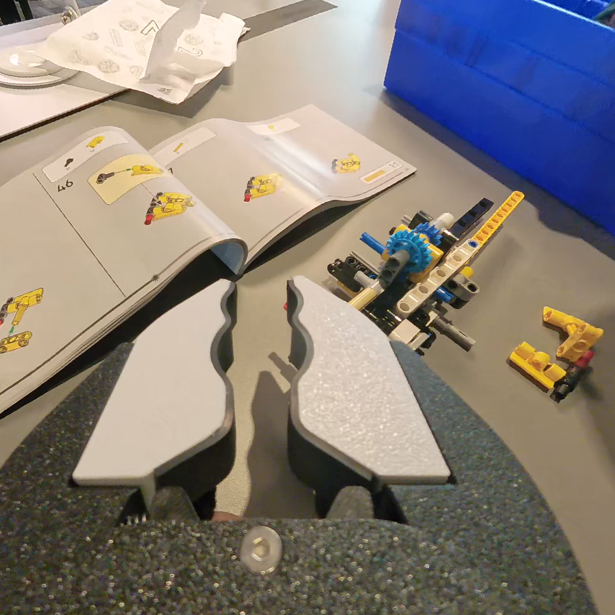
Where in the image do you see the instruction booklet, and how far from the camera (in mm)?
(98, 234), 177 mm

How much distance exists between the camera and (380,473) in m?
0.065

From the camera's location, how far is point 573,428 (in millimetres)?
197

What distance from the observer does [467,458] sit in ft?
0.229

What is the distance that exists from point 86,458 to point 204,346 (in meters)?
0.037

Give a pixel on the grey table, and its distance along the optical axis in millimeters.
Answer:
[299, 23], 475 millimeters

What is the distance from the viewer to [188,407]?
73 mm

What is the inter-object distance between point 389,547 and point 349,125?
0.354m

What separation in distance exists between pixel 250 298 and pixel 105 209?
3.72 inches

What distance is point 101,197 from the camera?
0.186 metres

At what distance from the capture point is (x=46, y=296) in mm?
164

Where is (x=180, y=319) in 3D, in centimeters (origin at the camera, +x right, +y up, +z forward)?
(-3.8, -0.3, 10.0)

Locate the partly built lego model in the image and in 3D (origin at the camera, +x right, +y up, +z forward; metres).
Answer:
(420, 275), at (0.053, 0.016, 0.182)

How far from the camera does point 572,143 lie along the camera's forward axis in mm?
290

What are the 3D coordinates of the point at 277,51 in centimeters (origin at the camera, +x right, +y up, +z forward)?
(-3.9, 29.9, 41.4)

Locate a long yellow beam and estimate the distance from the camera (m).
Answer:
[498, 216], 0.255 m

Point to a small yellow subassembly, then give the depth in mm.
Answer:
[562,352], 220 mm

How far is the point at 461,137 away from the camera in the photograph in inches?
14.08

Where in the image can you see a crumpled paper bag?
(157, 42)

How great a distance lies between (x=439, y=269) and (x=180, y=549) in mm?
173
